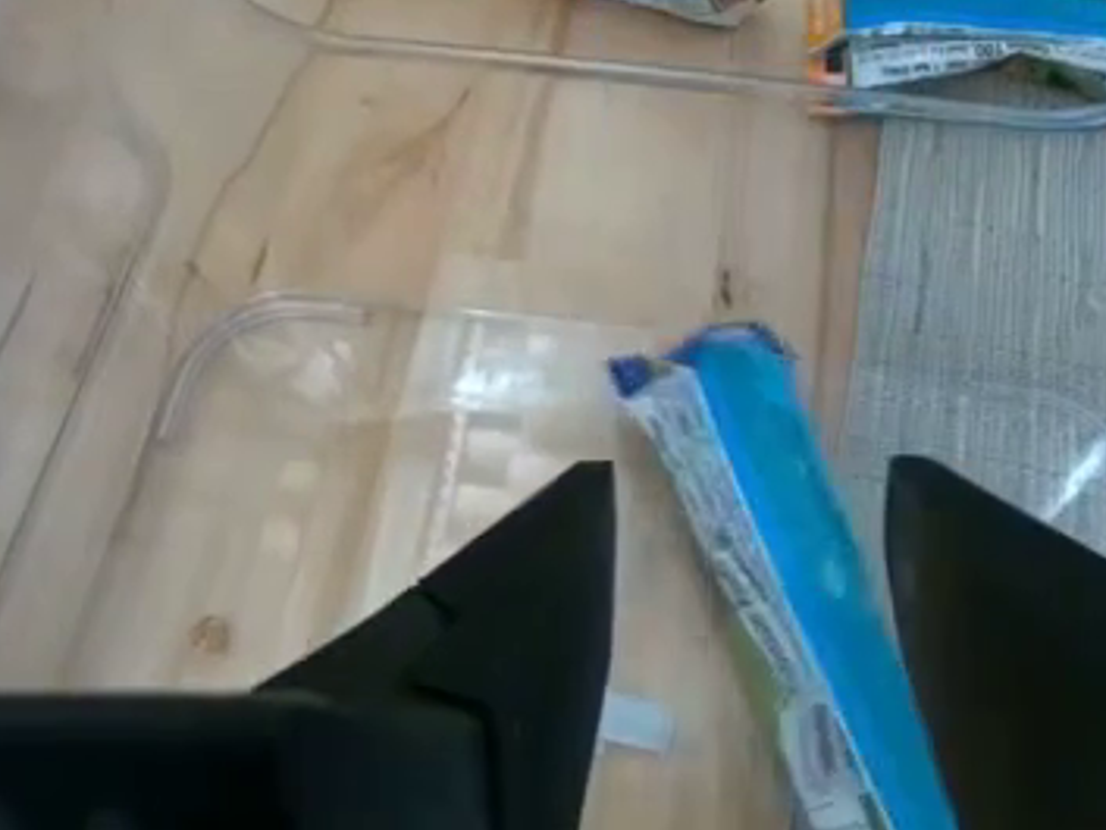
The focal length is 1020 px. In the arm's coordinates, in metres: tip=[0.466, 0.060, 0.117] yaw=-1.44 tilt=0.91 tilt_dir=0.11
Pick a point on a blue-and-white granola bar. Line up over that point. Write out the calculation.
Blue-and-white granola bar: pixel (781, 581)
Going straight down, the gripper lands at: (703, 727)
Error right in the picture ~ 0.014 m
Error up in the picture ~ 0.023 m
Picture right, in the arm's axes = (cos(yaw), sin(yaw)) = (cos(-1.44), sin(-1.44)) = (0.130, -0.991)
Picture up, in the arm's axes = (-sin(yaw), cos(yaw)) = (0.991, 0.130)
Move = error right * picture right + error up * picture up = 0.014 * (0.130, -0.991) + 0.023 * (0.991, 0.130) = (0.025, -0.011) m
Target = tip + move = (0.466, 0.060) + (0.025, -0.011) = (0.491, 0.049) m
Length of the move = sqrt(0.025**2 + (-0.011)**2) = 0.027 m
Lined up before moving (within 0.02 m)? 0.027 >= 0.02, so no
